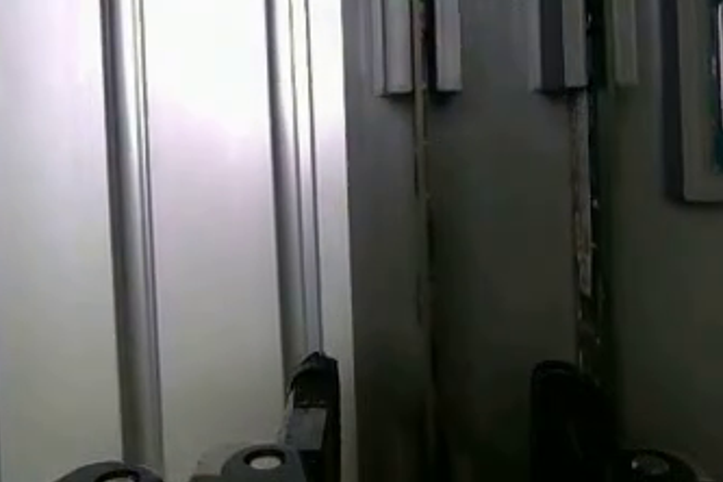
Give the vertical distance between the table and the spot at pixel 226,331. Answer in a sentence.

Its height is 0.0cm.

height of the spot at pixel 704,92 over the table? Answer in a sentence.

It's 1.8cm up.

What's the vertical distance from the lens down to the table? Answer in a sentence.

The camera is at 20.3cm.

